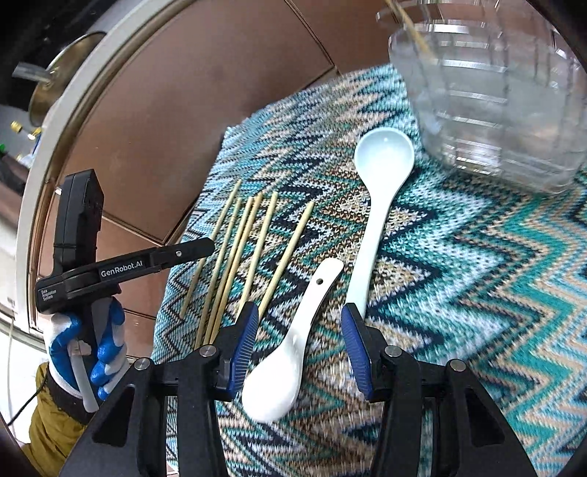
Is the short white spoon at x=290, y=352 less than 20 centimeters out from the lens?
yes
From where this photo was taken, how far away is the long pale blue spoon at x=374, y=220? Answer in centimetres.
about 14.9 centimeters
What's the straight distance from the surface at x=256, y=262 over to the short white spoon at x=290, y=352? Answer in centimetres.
about 9.2 centimeters
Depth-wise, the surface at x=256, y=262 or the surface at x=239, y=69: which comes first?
the surface at x=256, y=262
